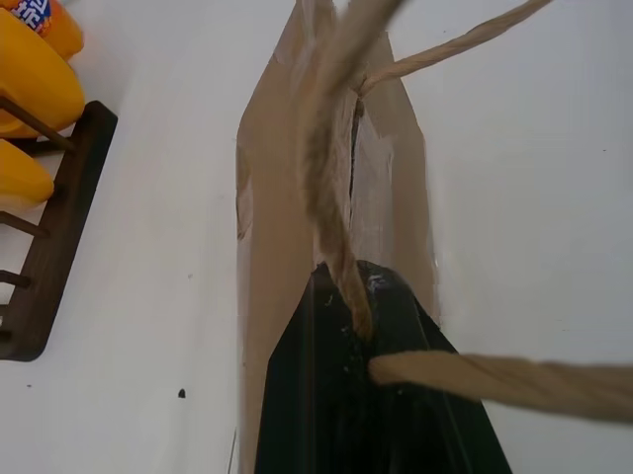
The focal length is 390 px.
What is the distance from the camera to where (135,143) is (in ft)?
1.074

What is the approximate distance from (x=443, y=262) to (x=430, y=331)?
0.146 meters

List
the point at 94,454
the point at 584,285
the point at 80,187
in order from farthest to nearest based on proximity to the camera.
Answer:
the point at 80,187 > the point at 94,454 > the point at 584,285

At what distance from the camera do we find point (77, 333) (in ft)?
0.901

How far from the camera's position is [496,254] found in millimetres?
197

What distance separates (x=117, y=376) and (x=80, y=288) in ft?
0.267

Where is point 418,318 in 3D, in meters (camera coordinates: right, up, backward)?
(0.018, -0.014, -0.068)

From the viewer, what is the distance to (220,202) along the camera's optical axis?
271 mm

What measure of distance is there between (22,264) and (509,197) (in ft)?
1.150

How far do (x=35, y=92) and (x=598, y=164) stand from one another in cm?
34.7

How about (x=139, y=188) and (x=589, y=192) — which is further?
(x=139, y=188)

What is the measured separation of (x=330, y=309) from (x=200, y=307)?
0.194 metres

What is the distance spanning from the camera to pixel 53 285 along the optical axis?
0.931 feet

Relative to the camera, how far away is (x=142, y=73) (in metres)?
0.358

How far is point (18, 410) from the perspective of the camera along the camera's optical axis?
0.268 meters

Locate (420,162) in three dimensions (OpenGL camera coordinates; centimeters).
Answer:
(6.0, 4.4, -22.4)

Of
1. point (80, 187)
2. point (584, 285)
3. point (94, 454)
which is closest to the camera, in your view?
point (584, 285)

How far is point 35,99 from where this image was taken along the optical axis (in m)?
0.266

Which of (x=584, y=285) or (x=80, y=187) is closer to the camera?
(x=584, y=285)

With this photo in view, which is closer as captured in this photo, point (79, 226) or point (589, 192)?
point (589, 192)

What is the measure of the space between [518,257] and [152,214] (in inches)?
9.62

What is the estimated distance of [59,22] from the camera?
0.355 meters

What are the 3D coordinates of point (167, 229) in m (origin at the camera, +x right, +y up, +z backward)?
(-0.106, 0.007, -0.280)
